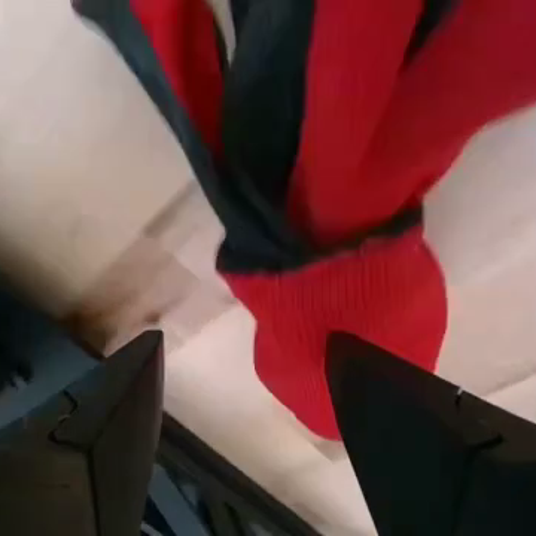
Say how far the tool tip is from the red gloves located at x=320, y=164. 45 mm
